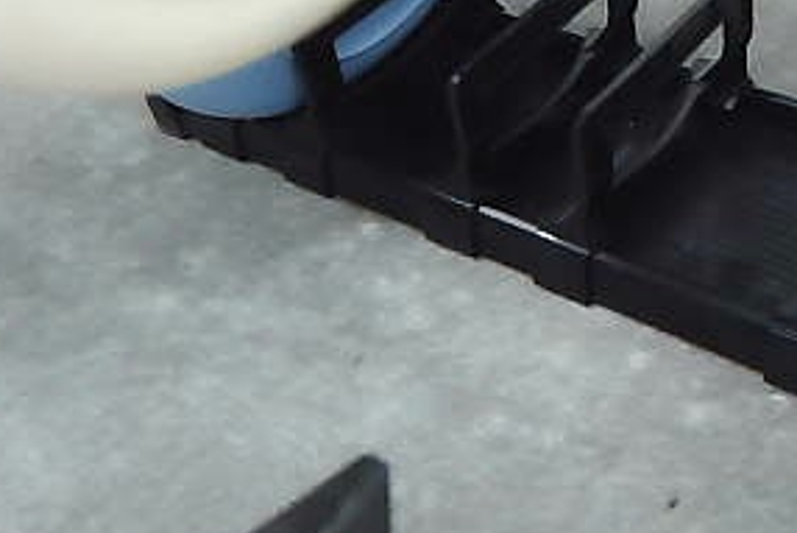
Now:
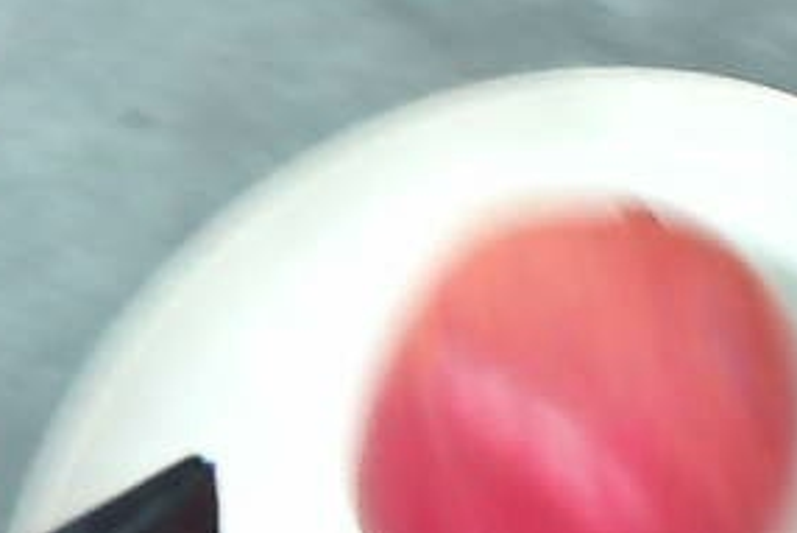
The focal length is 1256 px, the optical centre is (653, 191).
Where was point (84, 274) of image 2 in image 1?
out of view
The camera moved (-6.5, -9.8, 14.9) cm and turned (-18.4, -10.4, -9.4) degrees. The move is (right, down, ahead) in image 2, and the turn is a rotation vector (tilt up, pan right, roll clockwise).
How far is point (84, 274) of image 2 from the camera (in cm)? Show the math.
Same point in image 1: out of view, so can't triangulate
Depth ≈ 29.6 cm
